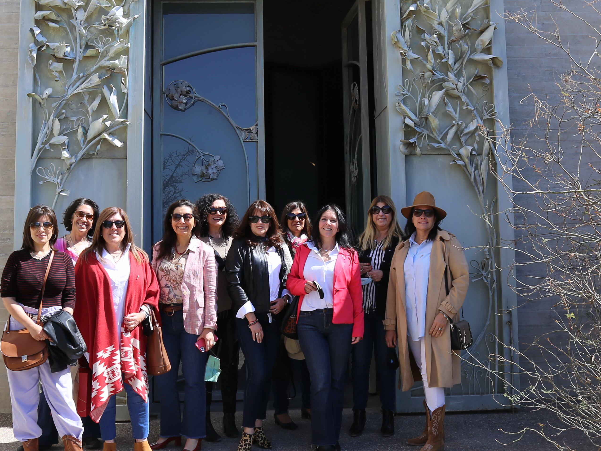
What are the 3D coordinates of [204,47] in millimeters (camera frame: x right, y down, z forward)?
(-997, -1848, 6929)

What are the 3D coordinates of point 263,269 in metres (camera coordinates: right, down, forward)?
(-0.27, 0.33, 4.98)

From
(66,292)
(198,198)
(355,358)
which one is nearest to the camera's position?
(66,292)

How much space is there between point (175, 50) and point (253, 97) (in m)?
0.95

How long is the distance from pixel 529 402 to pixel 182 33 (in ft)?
16.3

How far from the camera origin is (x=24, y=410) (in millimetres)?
4251

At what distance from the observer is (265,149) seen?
27.9ft

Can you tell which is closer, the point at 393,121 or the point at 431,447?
the point at 431,447

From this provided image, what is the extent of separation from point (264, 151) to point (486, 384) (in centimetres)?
350

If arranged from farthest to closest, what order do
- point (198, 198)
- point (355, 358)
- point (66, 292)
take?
1. point (198, 198)
2. point (355, 358)
3. point (66, 292)

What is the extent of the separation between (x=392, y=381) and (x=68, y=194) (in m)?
3.25

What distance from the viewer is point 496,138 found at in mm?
6387

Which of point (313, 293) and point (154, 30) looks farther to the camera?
point (154, 30)

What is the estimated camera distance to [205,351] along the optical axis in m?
4.90

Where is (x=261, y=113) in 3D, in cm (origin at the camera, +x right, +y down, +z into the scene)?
(-40, -115, 690)

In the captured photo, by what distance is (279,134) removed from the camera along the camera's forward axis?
11.8 meters

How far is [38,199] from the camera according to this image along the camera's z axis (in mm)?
5857

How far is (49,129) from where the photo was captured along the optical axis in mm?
5854

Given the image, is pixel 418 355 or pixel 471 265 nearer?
pixel 418 355

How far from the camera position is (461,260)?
5.10m

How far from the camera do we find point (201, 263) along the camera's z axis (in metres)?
4.92

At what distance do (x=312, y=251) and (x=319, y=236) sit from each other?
0.47 feet

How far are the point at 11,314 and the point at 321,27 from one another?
8102 mm
